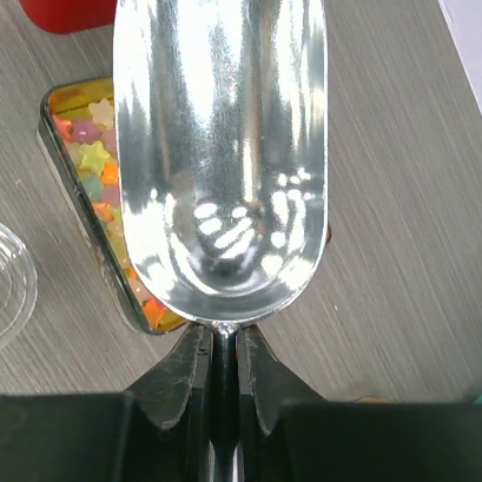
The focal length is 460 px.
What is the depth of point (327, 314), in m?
0.431
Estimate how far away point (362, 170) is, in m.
0.465
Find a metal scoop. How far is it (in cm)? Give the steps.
Pixel: (222, 88)
Edge pixels: (137, 271), (314, 271)
Size in pixels = 314 - 137 = 177 px
True size ≈ 5.0 cm
Distance from the camera = focal length × true size / size in pixels = 460 × 5.0 / 177 = 13.0 cm
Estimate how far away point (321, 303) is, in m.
0.428
